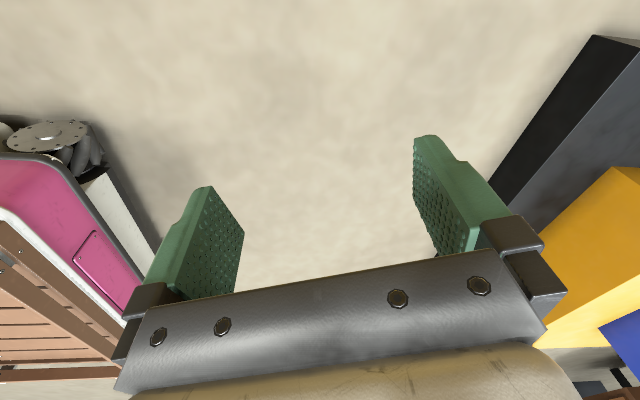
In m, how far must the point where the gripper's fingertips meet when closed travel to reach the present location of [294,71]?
0.39

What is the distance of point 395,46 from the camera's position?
0.44m

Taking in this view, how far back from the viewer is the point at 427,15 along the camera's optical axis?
0.41m

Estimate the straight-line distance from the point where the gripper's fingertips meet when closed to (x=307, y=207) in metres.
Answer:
0.56

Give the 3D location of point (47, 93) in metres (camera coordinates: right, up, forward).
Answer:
(-0.479, 0.187, 0.456)

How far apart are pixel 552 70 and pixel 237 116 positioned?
0.59m

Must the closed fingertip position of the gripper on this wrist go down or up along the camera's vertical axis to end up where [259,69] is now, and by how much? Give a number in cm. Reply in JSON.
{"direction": "up", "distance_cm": 22.1}

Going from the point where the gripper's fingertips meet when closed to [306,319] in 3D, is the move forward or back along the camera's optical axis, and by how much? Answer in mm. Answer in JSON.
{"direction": "back", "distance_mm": 70}

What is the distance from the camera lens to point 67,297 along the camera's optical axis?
0.41 metres

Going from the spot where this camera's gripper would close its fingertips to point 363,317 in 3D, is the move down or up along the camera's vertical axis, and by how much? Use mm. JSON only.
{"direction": "down", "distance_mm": 31}

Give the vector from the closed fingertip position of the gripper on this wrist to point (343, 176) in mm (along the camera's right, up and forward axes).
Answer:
(58, 52, 494)

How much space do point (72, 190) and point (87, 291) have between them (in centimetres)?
18.1

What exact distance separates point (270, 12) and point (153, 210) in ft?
1.79

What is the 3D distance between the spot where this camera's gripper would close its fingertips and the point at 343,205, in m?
0.57

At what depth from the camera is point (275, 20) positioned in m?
0.40

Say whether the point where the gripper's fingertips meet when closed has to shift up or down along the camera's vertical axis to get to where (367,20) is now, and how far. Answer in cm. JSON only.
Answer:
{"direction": "up", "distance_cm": 27.8}

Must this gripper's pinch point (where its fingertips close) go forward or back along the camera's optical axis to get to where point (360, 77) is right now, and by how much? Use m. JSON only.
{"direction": "forward", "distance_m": 0.336}

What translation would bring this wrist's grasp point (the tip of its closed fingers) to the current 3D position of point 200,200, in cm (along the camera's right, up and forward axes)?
(-5.3, -0.4, -1.4)

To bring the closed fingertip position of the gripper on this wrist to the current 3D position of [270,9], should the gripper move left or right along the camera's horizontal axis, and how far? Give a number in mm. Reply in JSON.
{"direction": "left", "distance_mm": 73}

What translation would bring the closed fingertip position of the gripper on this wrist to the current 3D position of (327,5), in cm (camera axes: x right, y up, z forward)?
(1.3, 29.0, 26.0)
